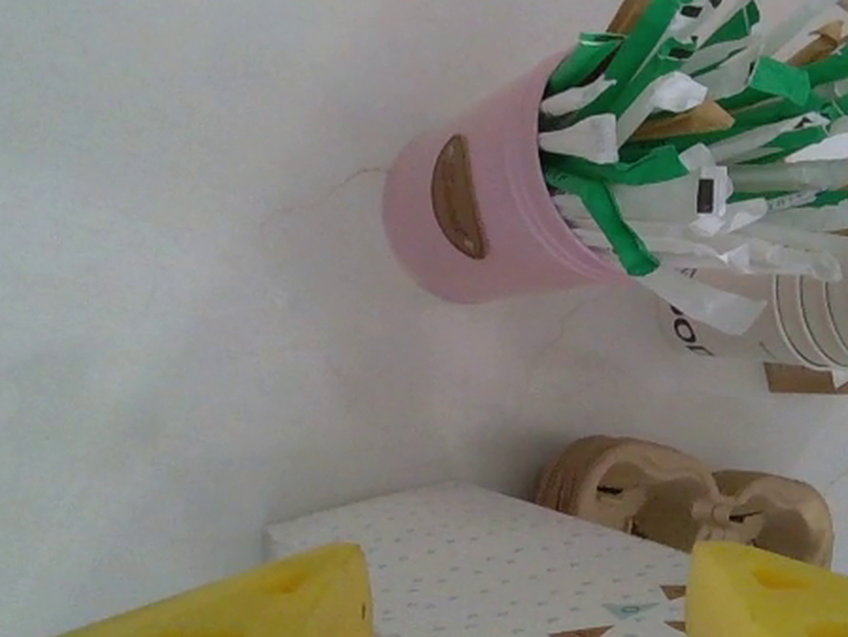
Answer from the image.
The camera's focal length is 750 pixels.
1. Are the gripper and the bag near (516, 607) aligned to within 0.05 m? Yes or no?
No.
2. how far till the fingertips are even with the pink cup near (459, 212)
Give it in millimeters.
256 mm.
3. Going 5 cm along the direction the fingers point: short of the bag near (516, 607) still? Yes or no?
Yes.
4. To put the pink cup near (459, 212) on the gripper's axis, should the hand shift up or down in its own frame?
Down.
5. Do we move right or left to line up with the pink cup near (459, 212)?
Left.
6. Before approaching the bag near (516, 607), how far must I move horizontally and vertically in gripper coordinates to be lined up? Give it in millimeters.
Left 2 mm; down 110 mm.
